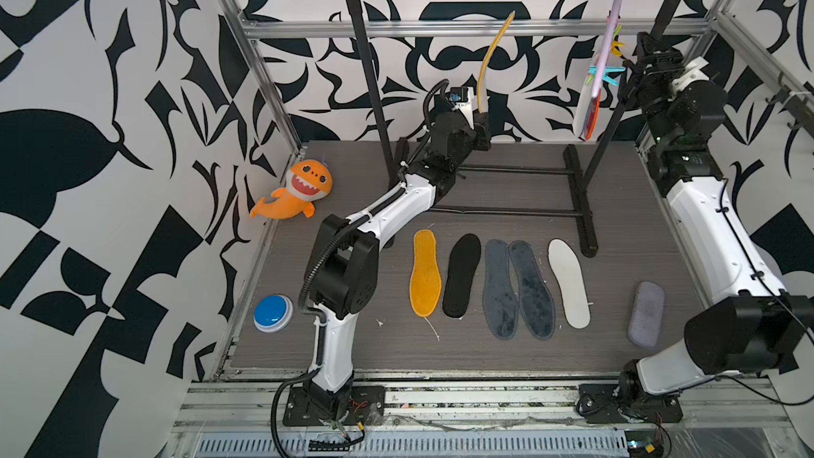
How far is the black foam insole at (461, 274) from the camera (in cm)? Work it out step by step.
Edge pixels: (454, 318), (468, 231)
True size ≈ 23.5 cm
Apparent size = √((468 − 454)² + (318 − 231)²) = 88 px
Focal length ≈ 370 px
Depth = focal length × true size / apparent size = 370 × 23.5 / 88 = 98.8 cm
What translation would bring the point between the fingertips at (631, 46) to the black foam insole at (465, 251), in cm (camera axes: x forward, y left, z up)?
29.9, 29.9, -43.5
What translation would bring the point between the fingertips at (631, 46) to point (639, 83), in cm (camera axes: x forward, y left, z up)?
-5.8, 1.5, -8.5
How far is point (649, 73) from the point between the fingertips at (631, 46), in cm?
11.4
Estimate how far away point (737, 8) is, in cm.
89.2
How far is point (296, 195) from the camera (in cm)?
102.4
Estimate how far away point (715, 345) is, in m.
0.45
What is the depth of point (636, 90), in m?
0.64
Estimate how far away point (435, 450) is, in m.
0.71
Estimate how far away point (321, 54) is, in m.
1.02
